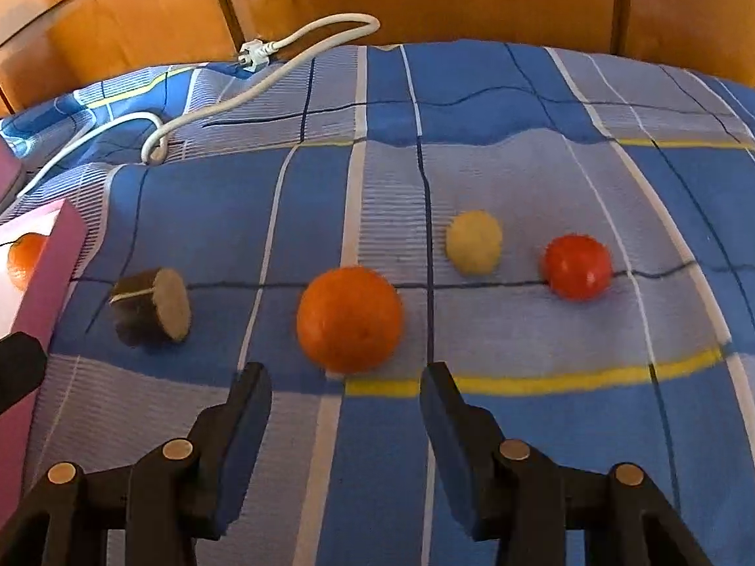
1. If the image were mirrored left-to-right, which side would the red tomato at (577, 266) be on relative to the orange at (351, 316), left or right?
left
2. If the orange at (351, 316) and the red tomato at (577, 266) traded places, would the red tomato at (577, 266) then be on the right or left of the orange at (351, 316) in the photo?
left
